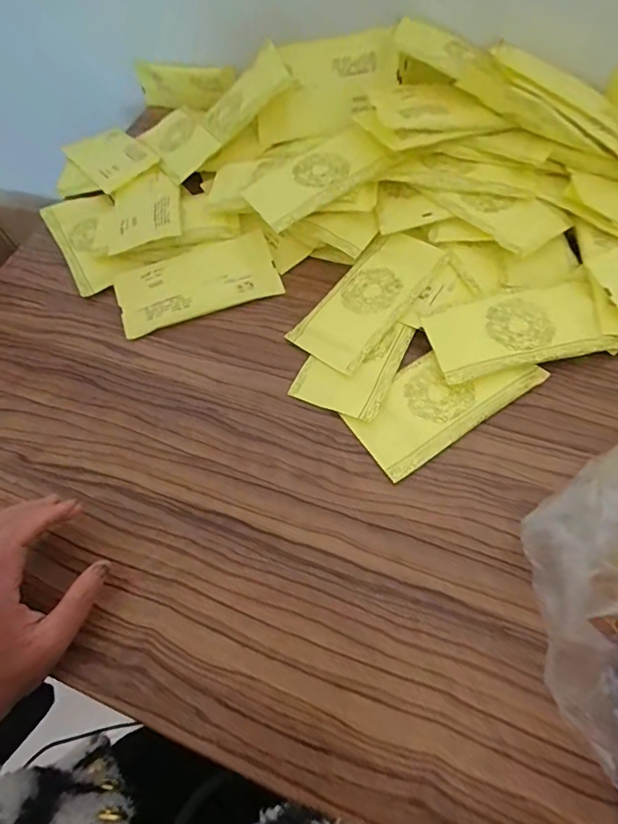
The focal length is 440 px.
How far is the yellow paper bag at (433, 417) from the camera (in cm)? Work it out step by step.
Opposite edges: (383, 472), (537, 365)
Actual span ≈ 16.8 cm
Apparent span = √((537 − 383)² + (472 − 365)²) = 188 px
Depth = focal length × actual span / apparent span = 440 × 16.8 / 188 = 39.3 cm
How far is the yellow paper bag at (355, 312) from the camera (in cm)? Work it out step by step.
Opposite edges: (426, 242), (315, 358)
Actual span ≈ 16.2 cm
Apparent span = √((426 − 315)² + (358 − 242)²) = 161 px
Depth = focal length × actual span / apparent span = 440 × 16.2 / 161 = 44.3 cm
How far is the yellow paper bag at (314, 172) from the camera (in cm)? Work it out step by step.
Opposite edges: (255, 212), (377, 143)
Actual span ≈ 15.2 cm
Apparent span = √((377 − 255)² + (212 − 143)²) = 140 px
Depth = focal length × actual span / apparent span = 440 × 15.2 / 140 = 47.8 cm
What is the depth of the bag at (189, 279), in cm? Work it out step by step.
Opposite edges: (119, 307), (272, 260)
Actual span ≈ 17.5 cm
Apparent span = √((272 − 119)² + (307 − 260)²) = 160 px
Depth = focal length × actual span / apparent span = 440 × 17.5 / 160 = 48.1 cm
